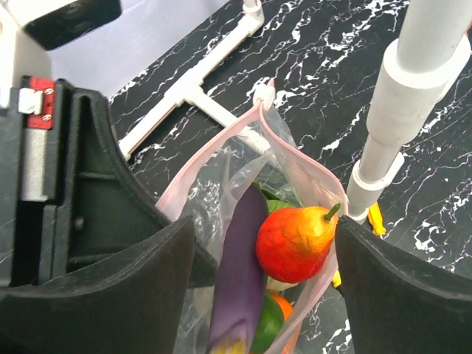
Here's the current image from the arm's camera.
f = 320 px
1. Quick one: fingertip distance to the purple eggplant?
The fingertips are 3.9 inches from the purple eggplant.
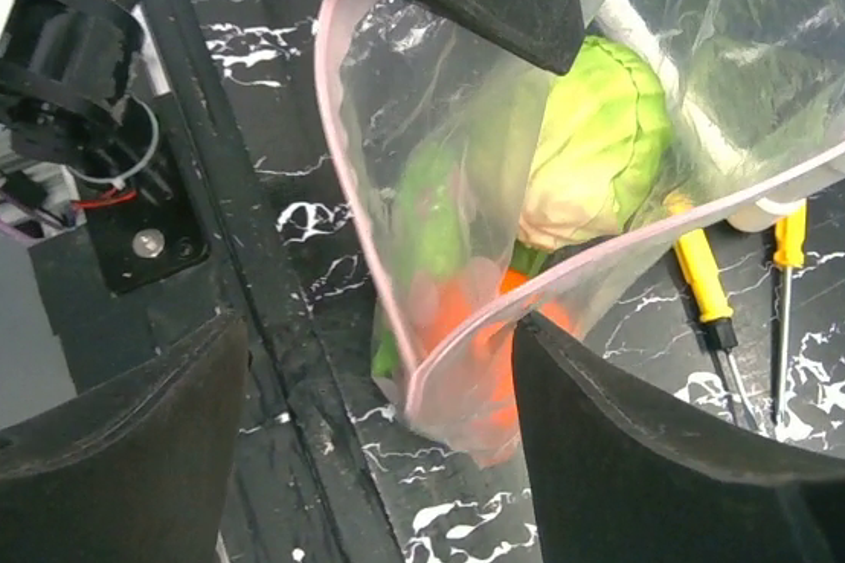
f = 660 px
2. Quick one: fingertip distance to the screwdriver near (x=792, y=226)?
The fingertips are 14.2 inches from the screwdriver near (x=792, y=226).
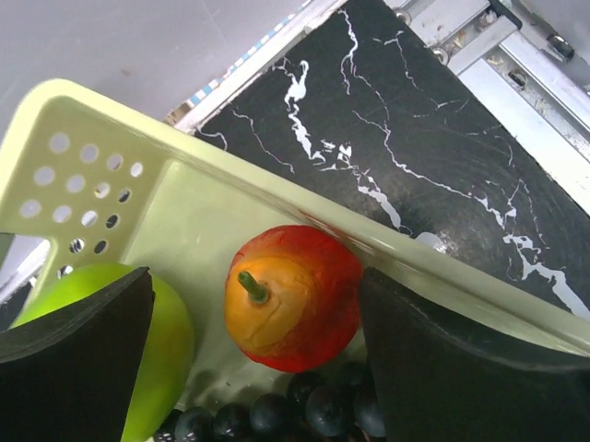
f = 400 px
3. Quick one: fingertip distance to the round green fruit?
The fingertips are 1.9 inches from the round green fruit.
